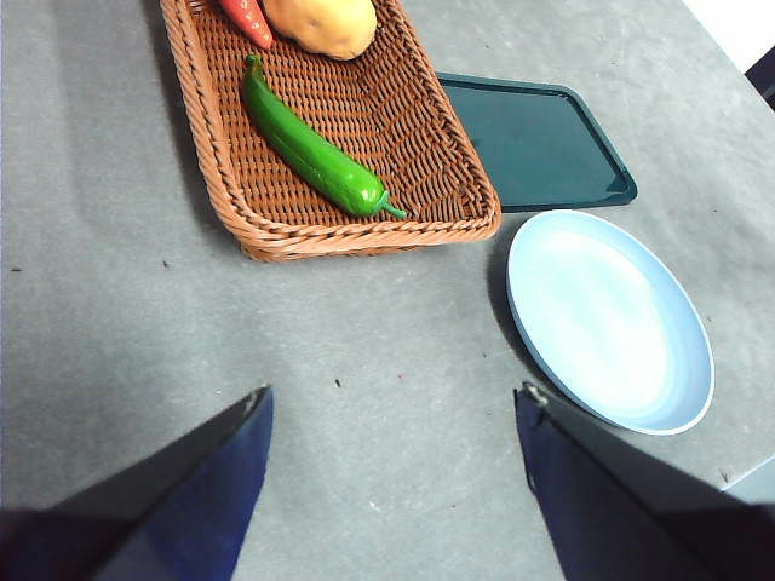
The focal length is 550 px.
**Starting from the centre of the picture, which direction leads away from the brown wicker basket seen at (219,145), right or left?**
Right.

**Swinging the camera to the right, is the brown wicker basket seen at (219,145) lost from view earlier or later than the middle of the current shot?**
Earlier.

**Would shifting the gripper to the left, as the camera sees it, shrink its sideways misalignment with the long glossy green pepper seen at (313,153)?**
Yes.

